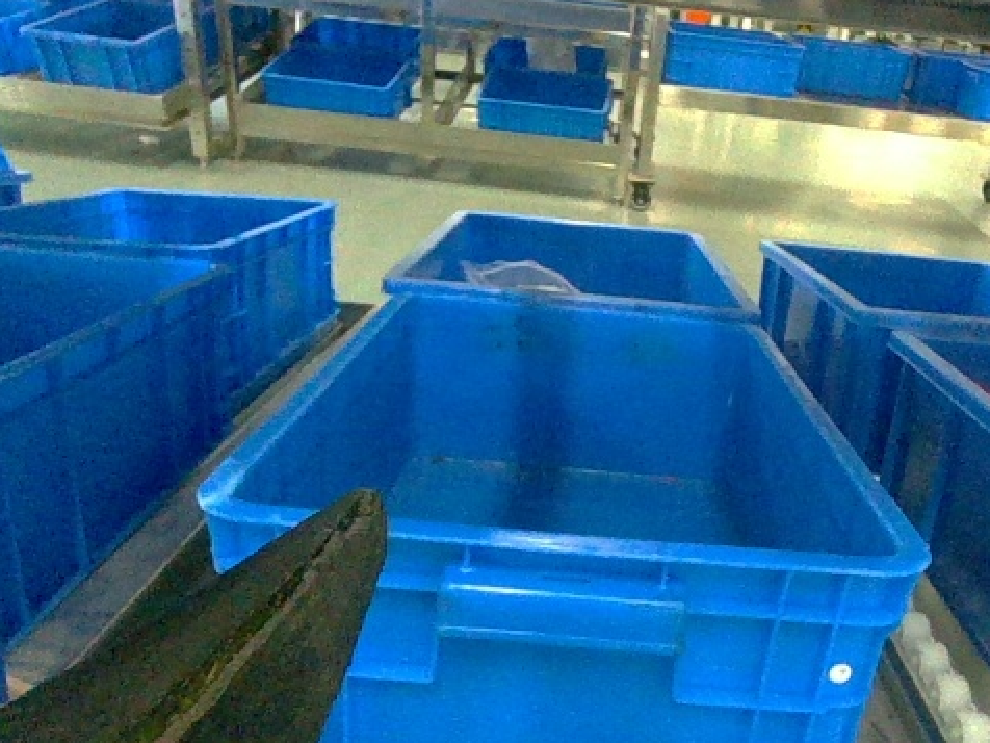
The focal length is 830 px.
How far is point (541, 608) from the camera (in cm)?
33.0
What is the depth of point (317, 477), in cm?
48.1
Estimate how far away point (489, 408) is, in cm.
76.5
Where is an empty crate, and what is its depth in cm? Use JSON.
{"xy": [581, 494], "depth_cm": 75.1}
